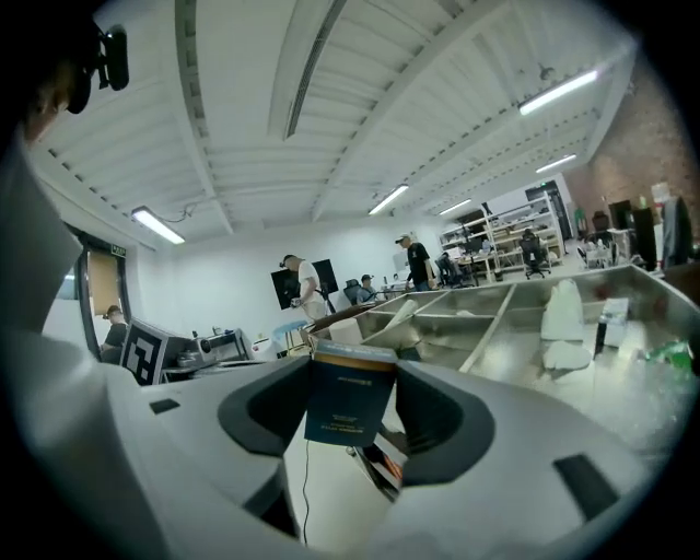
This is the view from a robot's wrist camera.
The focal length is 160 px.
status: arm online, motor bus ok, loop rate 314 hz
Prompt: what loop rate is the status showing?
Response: 314 hz

Prompt: Estimate how far from the lens the point at <342, 245> is. Give it in feet.
Response: roughly 12.8 feet

Prompt: Is the point at <443, 164> more in the foreground than the point at <234, 280>?
Response: yep

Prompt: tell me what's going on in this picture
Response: a gripper is holding a dark blue item with small lettering near a divided bin, in a bright workshop with a few people in the background.

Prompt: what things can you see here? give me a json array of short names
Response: ["dark blue box", "gripper jaws", "divided bin", "people", "ceiling lights", "shelves", "office chair", "black and white marker", "brick wall", "exit sign"]

Prompt: what depth is the box at <350, 407> at
Give it in feet.
Response: roughly 0.3 feet

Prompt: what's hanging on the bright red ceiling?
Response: the ceiling's white, with strip lights on it

